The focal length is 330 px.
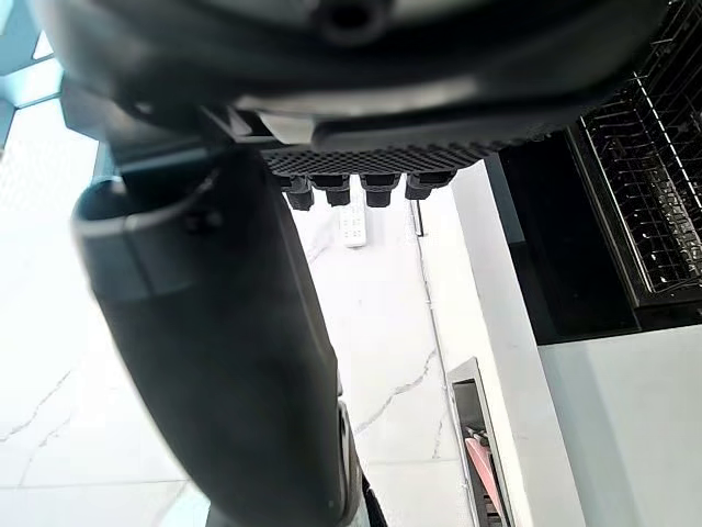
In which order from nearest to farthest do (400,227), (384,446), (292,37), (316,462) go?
(292,37) → (316,462) → (384,446) → (400,227)

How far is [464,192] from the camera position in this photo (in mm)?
341

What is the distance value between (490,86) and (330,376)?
0.213ft

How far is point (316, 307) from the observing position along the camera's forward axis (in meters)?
0.074

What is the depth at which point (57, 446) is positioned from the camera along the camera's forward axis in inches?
42.00

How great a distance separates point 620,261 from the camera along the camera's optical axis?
330 millimetres

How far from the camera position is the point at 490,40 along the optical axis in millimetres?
45

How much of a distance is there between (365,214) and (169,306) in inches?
37.51

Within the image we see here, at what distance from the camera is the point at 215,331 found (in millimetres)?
54

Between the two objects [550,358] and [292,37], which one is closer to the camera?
[292,37]

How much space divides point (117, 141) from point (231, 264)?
0.026m

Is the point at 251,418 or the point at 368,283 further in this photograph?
the point at 368,283

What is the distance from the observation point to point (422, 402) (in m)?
0.795

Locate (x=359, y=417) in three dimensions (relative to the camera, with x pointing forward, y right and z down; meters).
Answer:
(0.813, 0.007, 0.362)

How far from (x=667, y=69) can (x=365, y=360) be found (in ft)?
2.484

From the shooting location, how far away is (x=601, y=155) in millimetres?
376

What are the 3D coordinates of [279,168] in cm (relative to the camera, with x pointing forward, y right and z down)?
(8.7, -2.0, -2.7)

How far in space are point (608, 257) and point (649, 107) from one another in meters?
0.222

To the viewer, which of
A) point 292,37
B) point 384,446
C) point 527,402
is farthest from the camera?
point 384,446

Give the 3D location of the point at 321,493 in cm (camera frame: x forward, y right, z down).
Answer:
(7.3, -0.8, 4.9)

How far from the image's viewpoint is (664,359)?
11.53 inches

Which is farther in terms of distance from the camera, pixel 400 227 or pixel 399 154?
pixel 400 227

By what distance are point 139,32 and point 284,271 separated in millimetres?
40
